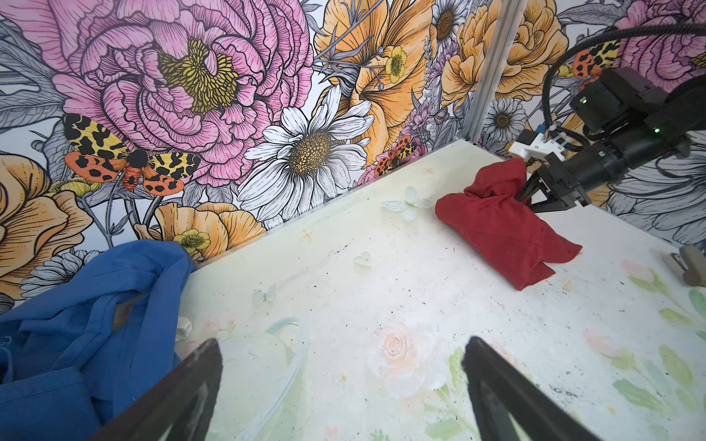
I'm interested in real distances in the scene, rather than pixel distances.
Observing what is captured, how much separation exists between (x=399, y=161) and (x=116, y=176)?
24.19 inches

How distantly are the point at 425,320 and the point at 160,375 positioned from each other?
1.233 feet

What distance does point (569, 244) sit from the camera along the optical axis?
1.434 feet

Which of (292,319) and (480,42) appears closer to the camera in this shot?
(292,319)

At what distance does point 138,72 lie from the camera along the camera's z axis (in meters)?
0.320

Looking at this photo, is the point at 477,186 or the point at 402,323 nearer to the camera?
the point at 402,323

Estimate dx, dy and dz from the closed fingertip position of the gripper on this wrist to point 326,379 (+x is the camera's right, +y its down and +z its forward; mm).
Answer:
(-27, 173, 263)

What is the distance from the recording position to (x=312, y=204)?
0.619 meters

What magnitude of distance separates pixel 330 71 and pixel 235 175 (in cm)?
25.3

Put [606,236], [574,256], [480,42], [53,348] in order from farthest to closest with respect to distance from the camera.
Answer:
[480,42] > [606,236] > [574,256] > [53,348]

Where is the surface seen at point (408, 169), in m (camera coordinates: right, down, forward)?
(0.176, -0.113, 0.690)

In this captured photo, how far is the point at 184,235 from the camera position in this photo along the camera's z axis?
477mm

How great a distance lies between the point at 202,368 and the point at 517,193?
1.720 ft

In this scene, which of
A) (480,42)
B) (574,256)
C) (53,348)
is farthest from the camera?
(480,42)

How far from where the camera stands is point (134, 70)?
1.041 ft

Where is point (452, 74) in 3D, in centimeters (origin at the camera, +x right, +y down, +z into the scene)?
(28.0, -34.0, 64.7)

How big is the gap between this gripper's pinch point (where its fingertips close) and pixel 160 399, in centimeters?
5.6

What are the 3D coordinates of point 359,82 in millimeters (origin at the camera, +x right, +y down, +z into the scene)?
(29, -251, 506)

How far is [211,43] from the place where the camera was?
34.6 cm

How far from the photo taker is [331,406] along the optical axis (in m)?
0.336

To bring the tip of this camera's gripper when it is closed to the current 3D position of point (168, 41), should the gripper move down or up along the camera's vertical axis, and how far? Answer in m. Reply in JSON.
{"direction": "up", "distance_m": 0.260}

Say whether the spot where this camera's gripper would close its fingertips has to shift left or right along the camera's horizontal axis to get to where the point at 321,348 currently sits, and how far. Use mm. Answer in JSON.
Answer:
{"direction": "left", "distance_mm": 37}

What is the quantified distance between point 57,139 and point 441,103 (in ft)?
2.497

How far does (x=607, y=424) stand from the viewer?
312 millimetres

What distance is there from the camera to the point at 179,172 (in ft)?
1.357

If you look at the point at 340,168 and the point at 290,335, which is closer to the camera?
the point at 290,335

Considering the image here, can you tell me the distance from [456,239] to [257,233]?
1.436 feet
